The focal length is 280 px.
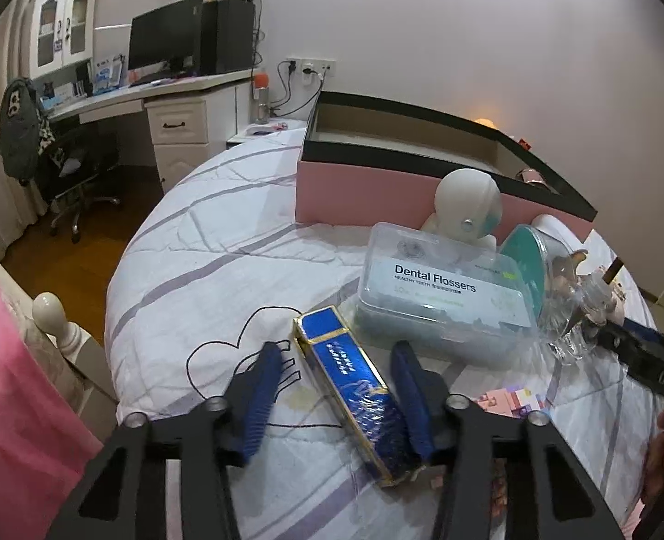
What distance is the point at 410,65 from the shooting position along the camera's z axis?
1038mm

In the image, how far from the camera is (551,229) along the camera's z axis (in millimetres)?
162

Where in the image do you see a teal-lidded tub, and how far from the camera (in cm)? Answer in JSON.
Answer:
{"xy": [525, 263], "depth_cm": 13.2}

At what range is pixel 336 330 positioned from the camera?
116mm

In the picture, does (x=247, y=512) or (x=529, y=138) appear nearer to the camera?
(x=247, y=512)

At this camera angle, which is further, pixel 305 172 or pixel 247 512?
pixel 305 172

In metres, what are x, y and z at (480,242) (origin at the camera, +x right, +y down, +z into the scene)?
(0.089, -0.017, 0.153)

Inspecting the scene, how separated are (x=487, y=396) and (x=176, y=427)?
0.109 m

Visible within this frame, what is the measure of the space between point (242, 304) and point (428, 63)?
1.408 m

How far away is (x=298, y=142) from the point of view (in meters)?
0.315

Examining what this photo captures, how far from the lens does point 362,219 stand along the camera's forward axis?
0.638ft

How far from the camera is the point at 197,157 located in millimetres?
987

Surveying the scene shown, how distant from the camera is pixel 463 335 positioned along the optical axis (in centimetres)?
11.1

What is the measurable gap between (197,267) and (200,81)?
3.257 feet

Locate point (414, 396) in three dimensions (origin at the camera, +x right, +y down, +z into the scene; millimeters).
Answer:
(27, 41, 83)

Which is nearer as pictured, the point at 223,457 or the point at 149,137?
the point at 223,457

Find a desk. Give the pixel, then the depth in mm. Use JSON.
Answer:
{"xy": [147, 92], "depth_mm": 786}

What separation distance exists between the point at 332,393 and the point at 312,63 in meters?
1.459

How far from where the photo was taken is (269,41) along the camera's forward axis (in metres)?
1.048
